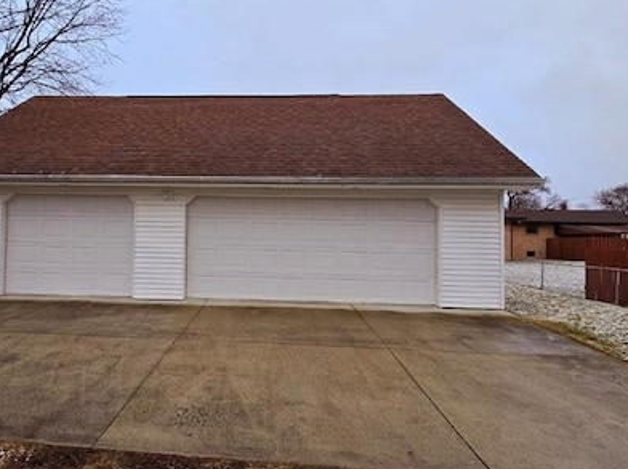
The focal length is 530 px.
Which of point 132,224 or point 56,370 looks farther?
point 132,224

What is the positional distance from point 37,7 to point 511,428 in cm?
1668

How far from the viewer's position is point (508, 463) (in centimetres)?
369

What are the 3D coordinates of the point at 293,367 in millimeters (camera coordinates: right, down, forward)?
(-240, 1429, 5755)

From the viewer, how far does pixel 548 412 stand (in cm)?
479

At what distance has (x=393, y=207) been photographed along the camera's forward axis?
33.7 ft

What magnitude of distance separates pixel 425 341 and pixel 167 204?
17.8 feet

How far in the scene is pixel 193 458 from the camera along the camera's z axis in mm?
3416

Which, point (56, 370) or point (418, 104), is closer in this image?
point (56, 370)

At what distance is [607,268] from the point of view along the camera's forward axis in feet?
42.7

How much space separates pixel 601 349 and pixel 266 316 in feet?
15.2

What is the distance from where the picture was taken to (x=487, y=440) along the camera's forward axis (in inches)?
159

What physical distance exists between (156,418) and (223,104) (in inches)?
407

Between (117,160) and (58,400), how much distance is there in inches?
260

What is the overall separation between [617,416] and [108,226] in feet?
28.0

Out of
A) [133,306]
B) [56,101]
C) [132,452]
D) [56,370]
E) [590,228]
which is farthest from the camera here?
[590,228]

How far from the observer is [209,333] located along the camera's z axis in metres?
7.18

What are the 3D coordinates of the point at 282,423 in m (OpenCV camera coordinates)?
(-0.26, 1.47, 4.16)

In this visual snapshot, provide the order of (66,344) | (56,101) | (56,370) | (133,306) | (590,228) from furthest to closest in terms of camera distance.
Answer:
(590,228) > (56,101) > (133,306) > (66,344) > (56,370)

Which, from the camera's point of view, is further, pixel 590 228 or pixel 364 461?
pixel 590 228

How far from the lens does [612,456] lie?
3.91 metres

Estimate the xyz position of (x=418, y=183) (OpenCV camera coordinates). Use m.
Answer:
(1.84, -0.93, 9.77)

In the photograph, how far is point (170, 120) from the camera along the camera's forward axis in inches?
476
